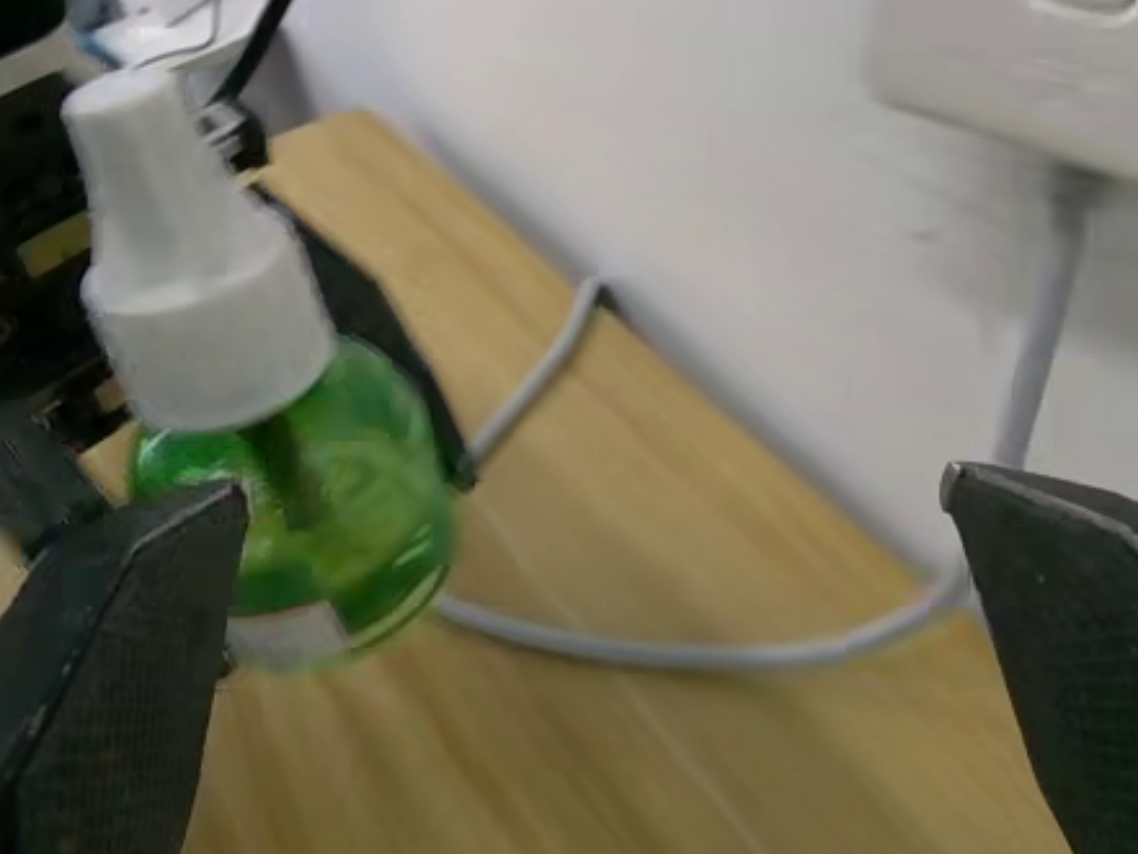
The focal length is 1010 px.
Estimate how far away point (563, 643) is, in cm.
35.3
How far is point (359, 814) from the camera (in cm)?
32.6
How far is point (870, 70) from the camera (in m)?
0.201
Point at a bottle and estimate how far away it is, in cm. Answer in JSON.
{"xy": [238, 375], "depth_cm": 12.7}
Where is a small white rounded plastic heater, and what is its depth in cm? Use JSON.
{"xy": [197, 290], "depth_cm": 12.0}
